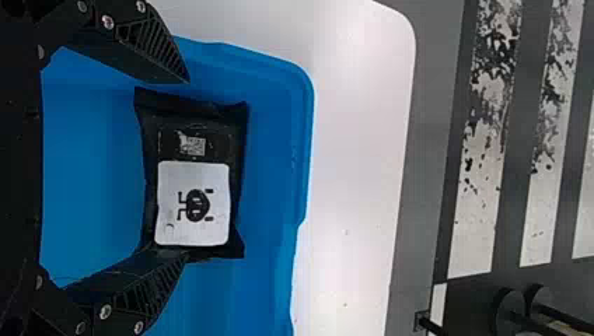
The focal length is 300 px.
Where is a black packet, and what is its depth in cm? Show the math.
Location: (195, 129)
Edge pixels: (145, 174), (241, 176)
Apparent span = √((241 − 145)² + (176 − 174)²) = 96 px
Physical span ≈ 7.2 cm
Depth = focal length × physical span / apparent span = 300 × 7.2 / 96 = 22.5 cm
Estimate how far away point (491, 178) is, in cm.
174.4
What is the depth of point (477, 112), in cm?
163.8
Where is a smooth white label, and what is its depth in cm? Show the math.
Location: (192, 186)
Edge pixels: (192, 245), (195, 162)
Apparent span = √((195 − 192)² + (245 − 162)²) = 83 px
Physical span ≈ 6.3 cm
Depth = focal length × physical span / apparent span = 300 × 6.3 / 83 = 22.8 cm
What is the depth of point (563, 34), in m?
1.987
